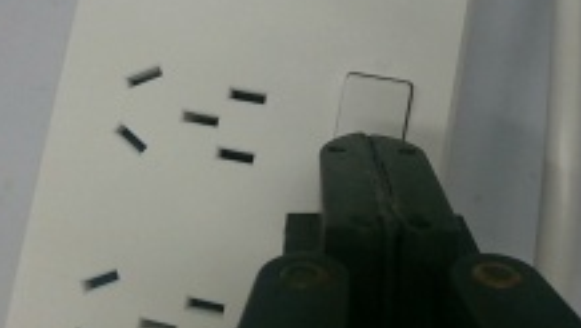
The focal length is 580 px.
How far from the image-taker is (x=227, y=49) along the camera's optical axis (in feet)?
0.41

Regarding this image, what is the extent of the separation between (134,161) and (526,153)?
90 millimetres

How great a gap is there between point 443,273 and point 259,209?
0.05 meters

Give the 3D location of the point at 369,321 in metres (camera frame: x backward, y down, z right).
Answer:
(-0.077, 0.021, 0.011)

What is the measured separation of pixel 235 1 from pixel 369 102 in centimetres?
3.6

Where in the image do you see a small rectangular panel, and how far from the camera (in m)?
(374,108), 0.118 m

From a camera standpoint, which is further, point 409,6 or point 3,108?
point 3,108

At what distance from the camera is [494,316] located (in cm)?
6.3

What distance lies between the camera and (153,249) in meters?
0.12

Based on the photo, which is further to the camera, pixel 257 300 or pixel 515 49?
pixel 515 49

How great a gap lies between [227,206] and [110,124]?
3.2 cm

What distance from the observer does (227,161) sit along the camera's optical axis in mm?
122

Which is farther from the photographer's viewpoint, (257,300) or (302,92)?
(302,92)

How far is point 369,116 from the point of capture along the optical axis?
0.386 ft

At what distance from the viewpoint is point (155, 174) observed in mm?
124

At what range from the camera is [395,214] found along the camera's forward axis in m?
0.08

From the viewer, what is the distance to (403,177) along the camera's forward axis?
8.4 cm

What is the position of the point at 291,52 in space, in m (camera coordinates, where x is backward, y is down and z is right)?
(-0.121, -0.024, 0.000)
